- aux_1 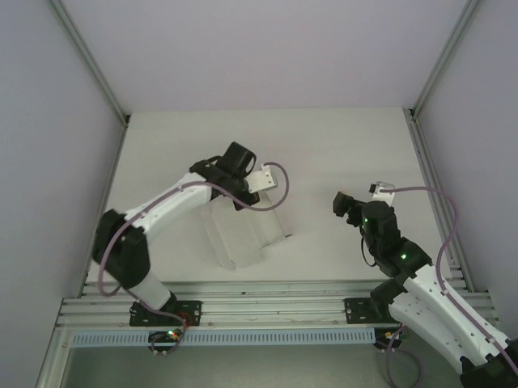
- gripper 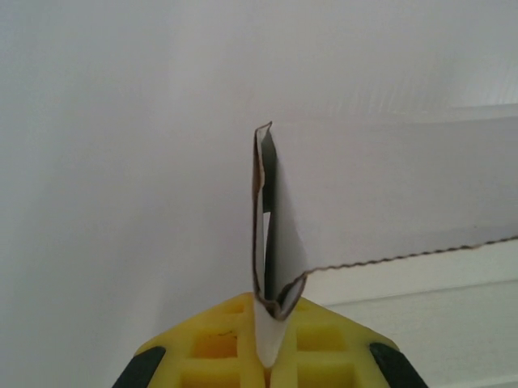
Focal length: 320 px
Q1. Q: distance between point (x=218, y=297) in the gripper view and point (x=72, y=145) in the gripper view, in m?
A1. Approx. 0.160 metres.

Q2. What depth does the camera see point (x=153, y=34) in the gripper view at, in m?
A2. Approx. 0.232 metres.

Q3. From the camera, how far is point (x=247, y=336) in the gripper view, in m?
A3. Approx. 0.068 metres.

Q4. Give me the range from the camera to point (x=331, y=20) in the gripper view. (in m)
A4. Approx. 0.212 metres.

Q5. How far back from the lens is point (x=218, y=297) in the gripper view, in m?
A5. Approx. 0.223 metres.

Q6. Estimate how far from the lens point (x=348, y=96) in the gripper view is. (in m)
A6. Approx. 0.210 metres.

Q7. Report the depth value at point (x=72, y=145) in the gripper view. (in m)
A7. Approx. 0.241 metres.

